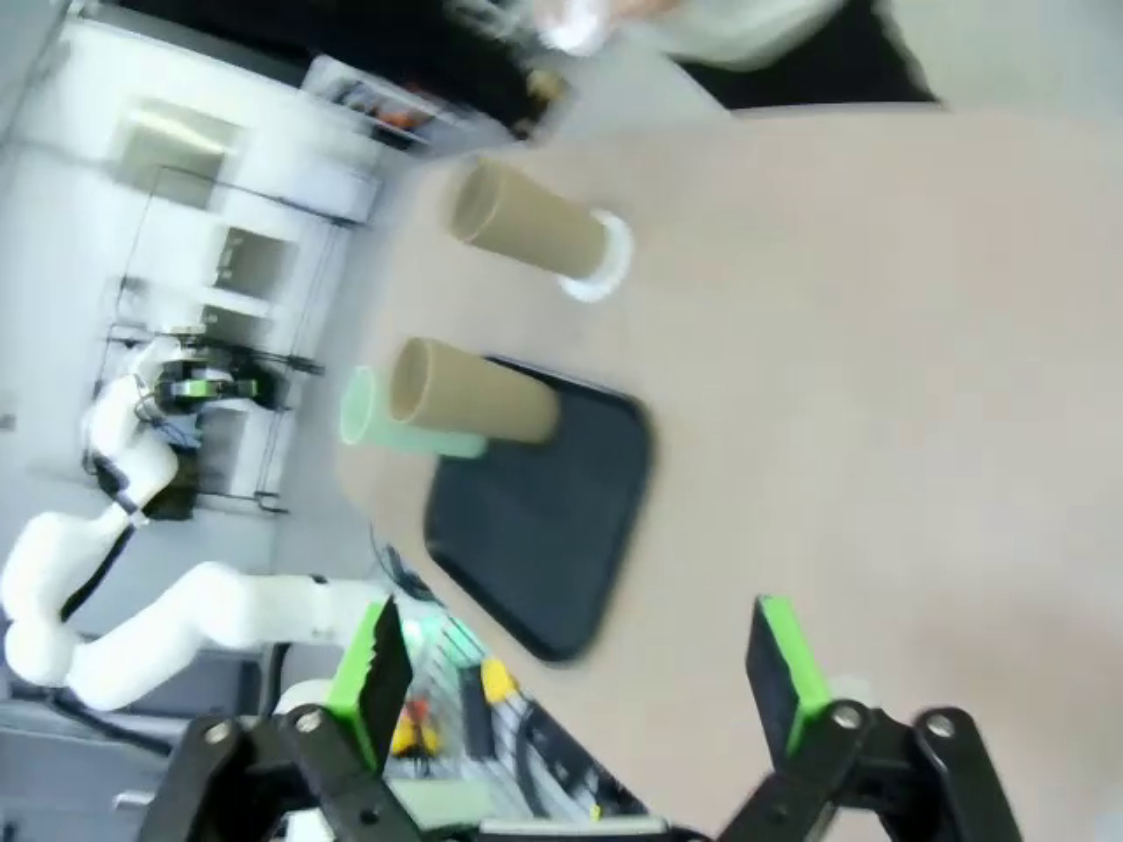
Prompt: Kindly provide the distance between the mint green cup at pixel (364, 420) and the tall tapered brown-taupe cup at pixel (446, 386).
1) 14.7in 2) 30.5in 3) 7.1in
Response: 3) 7.1in

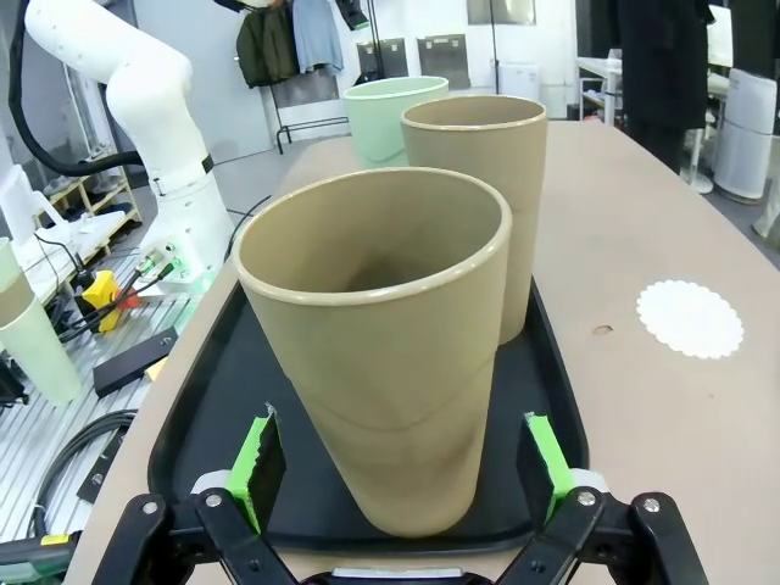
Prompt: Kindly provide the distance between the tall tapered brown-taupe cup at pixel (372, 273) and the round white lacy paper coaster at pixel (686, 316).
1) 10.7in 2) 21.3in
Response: 1) 10.7in

